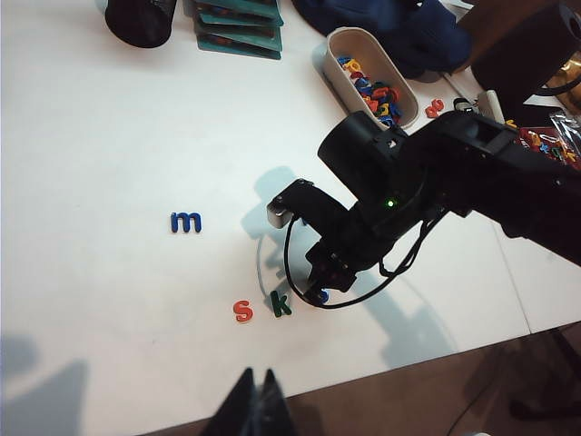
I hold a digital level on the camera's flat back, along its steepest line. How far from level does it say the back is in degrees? about 32 degrees
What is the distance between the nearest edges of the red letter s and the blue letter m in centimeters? about 9.5 centimetres
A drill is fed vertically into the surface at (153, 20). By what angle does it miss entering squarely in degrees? about 60 degrees
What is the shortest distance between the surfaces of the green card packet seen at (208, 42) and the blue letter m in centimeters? about 25.7 centimetres
